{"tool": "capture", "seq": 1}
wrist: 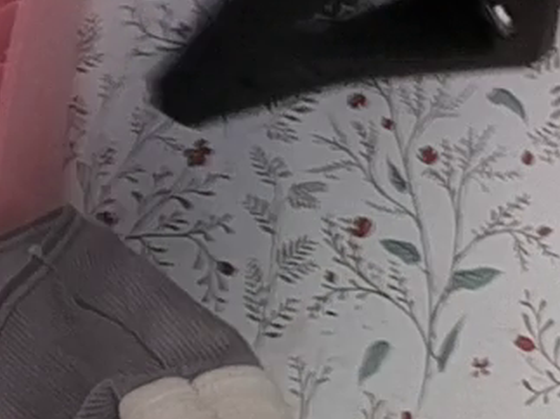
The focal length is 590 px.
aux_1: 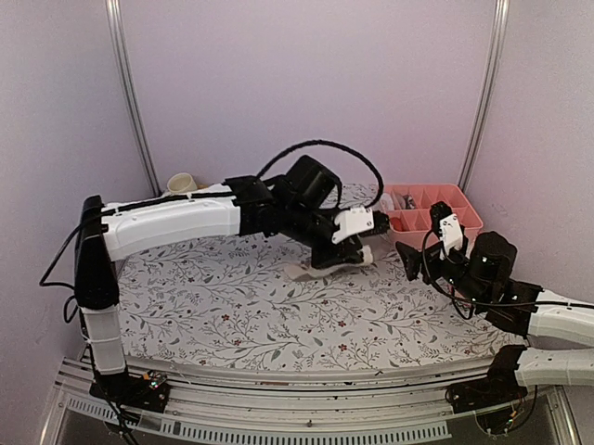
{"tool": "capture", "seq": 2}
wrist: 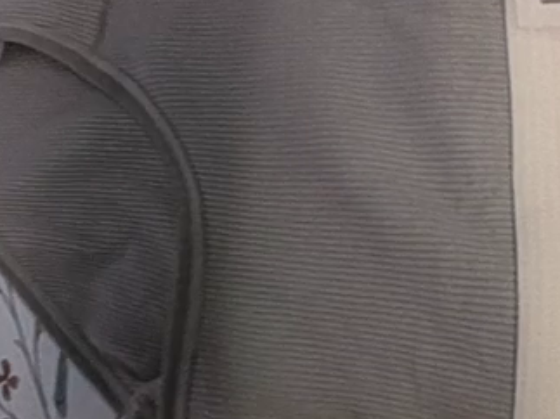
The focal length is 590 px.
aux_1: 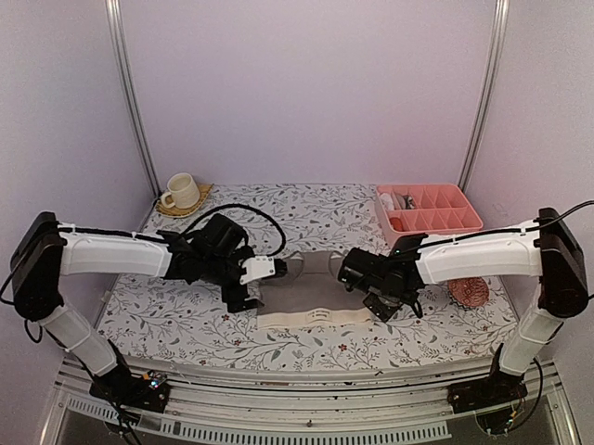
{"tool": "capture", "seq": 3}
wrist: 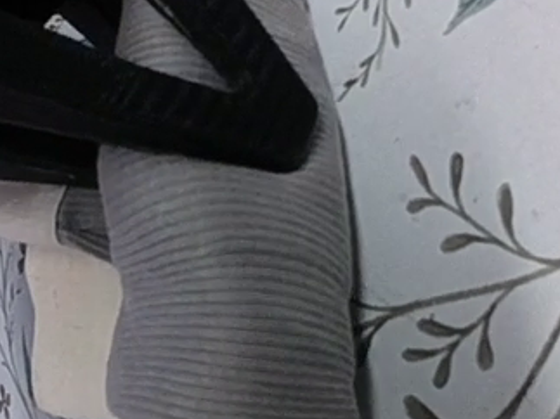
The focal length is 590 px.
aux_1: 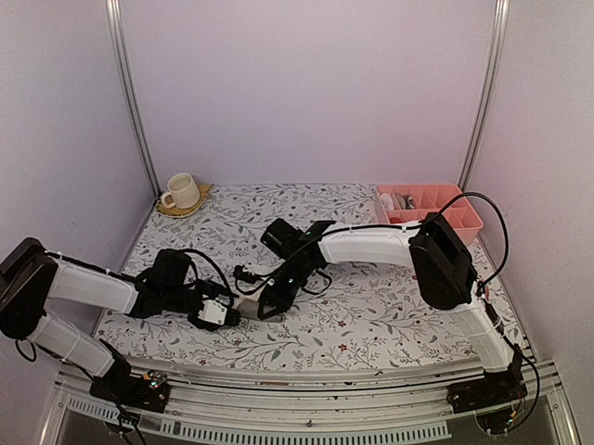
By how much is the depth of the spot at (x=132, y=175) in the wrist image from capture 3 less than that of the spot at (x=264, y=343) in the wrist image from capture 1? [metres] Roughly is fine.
0.22 m.
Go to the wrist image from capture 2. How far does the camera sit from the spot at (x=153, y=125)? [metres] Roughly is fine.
0.17 m.
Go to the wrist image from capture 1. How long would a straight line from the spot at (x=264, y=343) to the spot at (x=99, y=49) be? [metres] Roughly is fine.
0.26 m.
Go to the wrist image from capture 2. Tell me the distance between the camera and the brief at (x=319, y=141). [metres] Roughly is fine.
0.16 m.
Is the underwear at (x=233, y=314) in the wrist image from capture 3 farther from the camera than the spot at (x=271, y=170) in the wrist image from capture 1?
No.
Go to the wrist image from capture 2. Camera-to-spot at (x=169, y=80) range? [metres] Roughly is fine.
0.17 m.
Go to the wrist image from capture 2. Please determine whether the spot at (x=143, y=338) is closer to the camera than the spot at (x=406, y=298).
No.
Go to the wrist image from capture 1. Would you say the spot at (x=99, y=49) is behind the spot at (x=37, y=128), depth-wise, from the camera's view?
Yes.
